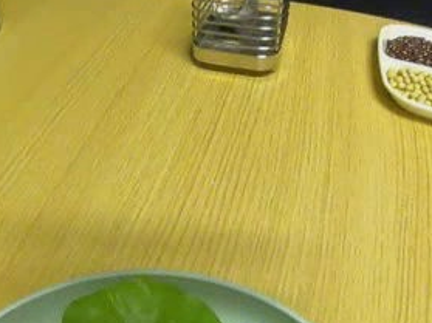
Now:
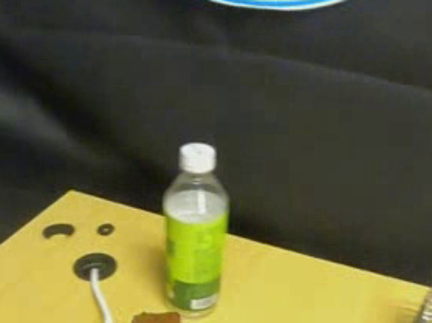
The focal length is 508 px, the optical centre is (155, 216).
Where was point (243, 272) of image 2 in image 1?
[30, 7]
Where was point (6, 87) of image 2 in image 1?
out of view
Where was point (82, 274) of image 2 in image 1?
out of view
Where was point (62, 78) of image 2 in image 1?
out of view
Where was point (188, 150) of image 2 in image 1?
out of view
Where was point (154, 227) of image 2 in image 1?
out of view
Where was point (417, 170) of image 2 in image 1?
out of view
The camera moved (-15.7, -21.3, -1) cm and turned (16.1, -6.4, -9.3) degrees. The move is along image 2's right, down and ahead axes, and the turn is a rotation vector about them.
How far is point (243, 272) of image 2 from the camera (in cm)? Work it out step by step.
In image 1: (30, 7)
Lens distortion: too large to triangulate
Estimated depth ≈ 64.5 cm
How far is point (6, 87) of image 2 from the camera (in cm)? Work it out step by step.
In image 1: out of view, so can't triangulate
Estimated depth ≈ 80.0 cm
